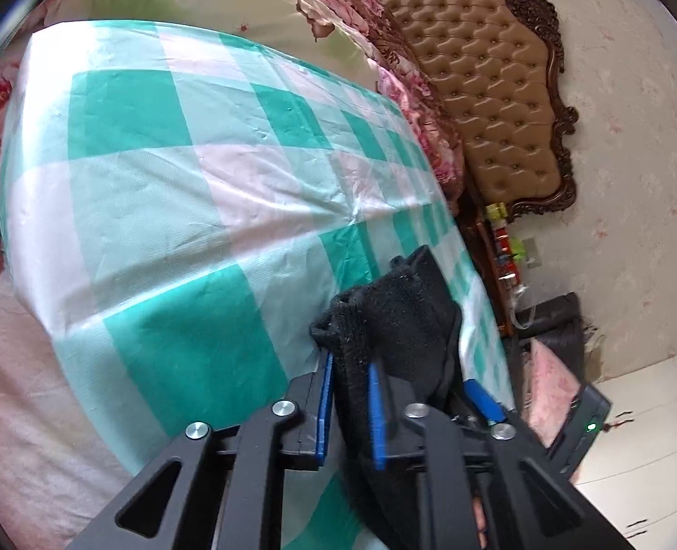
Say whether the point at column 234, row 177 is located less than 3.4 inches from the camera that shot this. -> nope
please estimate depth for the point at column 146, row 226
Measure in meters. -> 0.085
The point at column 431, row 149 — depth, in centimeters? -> 70.1
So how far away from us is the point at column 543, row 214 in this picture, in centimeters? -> 120.4
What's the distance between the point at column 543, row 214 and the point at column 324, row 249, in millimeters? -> 1551
